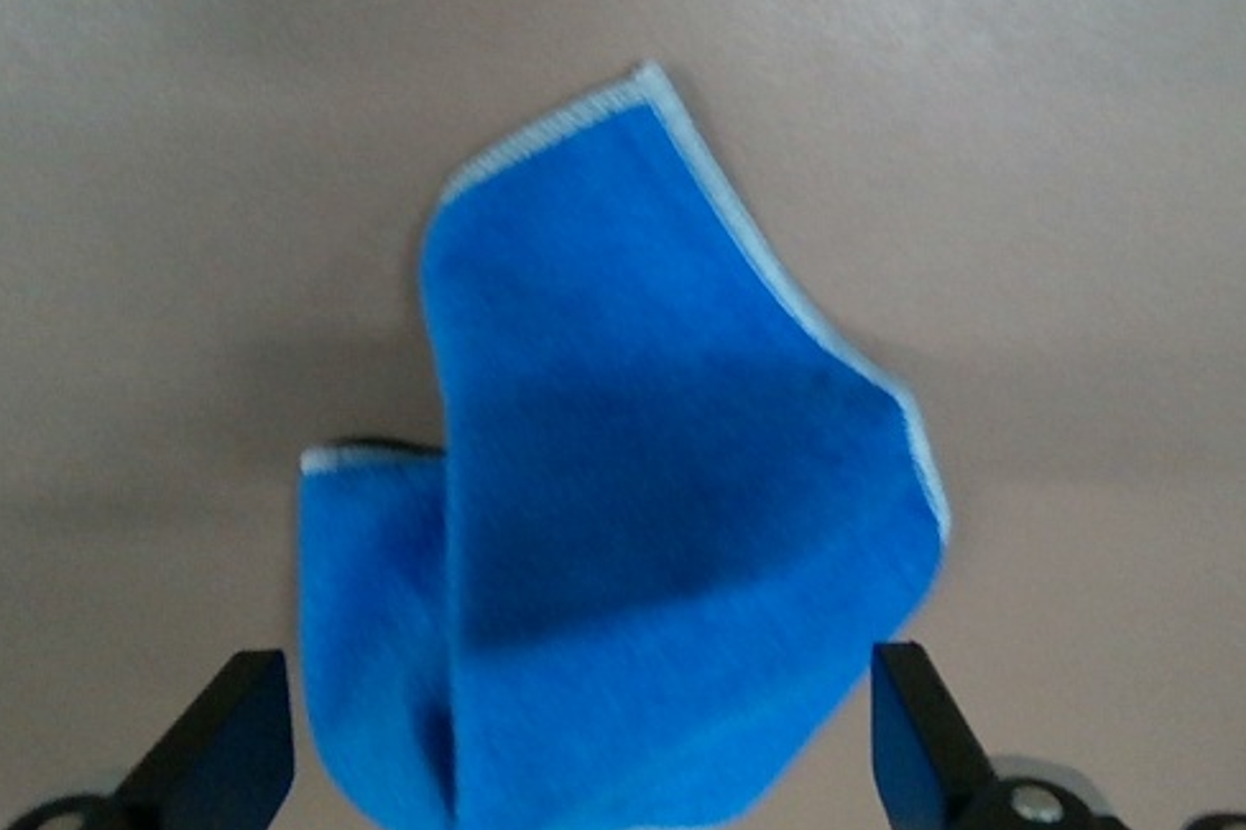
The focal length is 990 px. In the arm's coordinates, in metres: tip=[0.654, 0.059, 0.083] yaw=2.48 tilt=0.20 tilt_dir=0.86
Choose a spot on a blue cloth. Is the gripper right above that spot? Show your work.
Blue cloth: at (583, 621)
Going straight down, the gripper lands at: (599, 502)
Offset right in the image ≈ -0.002 m
Offset up in the image ≈ -0.020 m
Image right, in the arm's axes = (cos(yaw), sin(yaw)) = (cos(2.48), sin(2.48)) = (-0.789, 0.614)
Image up, in the arm's axes = (-sin(yaw), cos(yaw)) = (-0.614, -0.789)
Move = offset right * image right + offset up * image up = -0.002 * (-0.789, 0.614) + (-0.020) * (-0.614, -0.789) = (0.014, 0.015) m
Goal = tip + move = (0.654, 0.059) + (0.014, 0.015) = (0.668, 0.074) m
Length of the move = sqrt(0.014^2 + 0.015^2) = 0.021 m
Lined up (within 0.02 m)? 0.021 >= 0.02, so no
